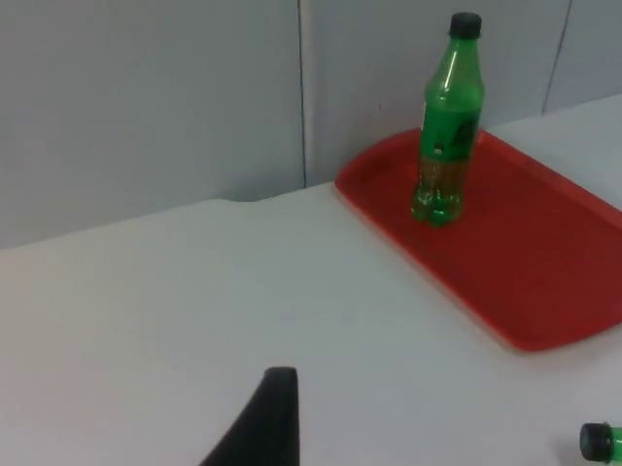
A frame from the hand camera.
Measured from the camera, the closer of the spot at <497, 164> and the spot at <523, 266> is the spot at <523, 266>.
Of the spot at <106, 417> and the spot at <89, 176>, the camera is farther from the spot at <89, 176>.
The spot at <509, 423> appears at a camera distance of 516 mm.
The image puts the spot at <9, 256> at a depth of 689 mm.
